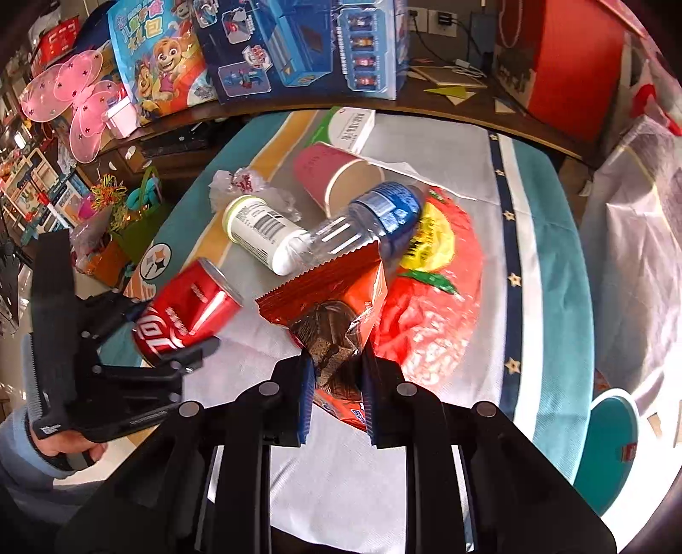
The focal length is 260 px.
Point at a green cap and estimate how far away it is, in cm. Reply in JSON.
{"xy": [260, 232], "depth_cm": 23.0}
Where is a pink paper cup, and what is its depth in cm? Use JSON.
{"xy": [336, 179], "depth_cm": 22.0}
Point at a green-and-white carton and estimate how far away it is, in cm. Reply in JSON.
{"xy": [348, 128], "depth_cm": 33.1}
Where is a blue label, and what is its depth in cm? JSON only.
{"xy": [395, 207], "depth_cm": 21.1}
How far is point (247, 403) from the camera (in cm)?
6.7
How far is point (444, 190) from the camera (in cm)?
29.3
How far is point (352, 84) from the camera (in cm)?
38.0
